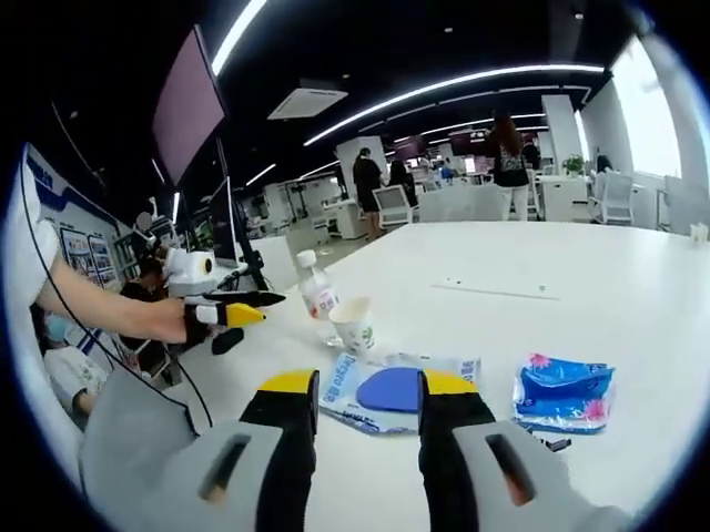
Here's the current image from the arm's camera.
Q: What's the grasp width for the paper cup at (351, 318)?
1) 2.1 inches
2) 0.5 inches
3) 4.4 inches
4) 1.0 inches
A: 1
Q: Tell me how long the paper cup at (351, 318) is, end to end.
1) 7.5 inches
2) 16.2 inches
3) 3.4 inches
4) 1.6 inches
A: 3
